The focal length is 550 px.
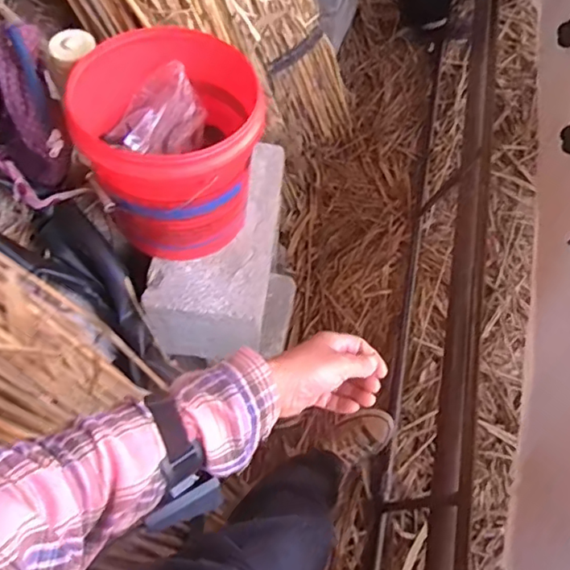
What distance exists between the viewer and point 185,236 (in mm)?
853

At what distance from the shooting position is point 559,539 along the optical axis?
0.79 metres

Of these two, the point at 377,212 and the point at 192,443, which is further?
the point at 377,212

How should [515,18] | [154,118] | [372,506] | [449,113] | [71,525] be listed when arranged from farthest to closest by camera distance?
[515,18], [449,113], [372,506], [154,118], [71,525]

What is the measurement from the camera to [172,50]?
876 mm

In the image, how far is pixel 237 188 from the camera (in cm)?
82.2

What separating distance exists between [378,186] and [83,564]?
149.2cm

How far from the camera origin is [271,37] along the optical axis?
1414mm

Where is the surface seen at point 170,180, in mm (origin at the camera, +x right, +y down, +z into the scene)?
(-154, -140, 738)

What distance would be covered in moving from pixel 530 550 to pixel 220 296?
61.6cm

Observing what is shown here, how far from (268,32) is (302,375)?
117.3 cm

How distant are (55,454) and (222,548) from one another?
35.9 cm

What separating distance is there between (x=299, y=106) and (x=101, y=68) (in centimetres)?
85.7

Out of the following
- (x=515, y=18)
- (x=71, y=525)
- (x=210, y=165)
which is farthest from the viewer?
(x=515, y=18)

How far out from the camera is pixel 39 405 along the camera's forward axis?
64.9 cm

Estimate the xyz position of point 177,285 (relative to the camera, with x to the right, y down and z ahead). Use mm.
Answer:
(-174, 1, 894)

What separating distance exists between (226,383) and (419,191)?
1392mm

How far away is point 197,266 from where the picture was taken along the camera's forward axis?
0.91 metres

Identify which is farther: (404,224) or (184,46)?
(404,224)

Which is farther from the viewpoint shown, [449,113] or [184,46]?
[449,113]

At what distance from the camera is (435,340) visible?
57.94 inches

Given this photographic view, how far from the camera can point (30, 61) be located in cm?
85.0

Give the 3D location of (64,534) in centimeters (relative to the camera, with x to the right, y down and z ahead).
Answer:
(-14.1, 16.0, 35.4)
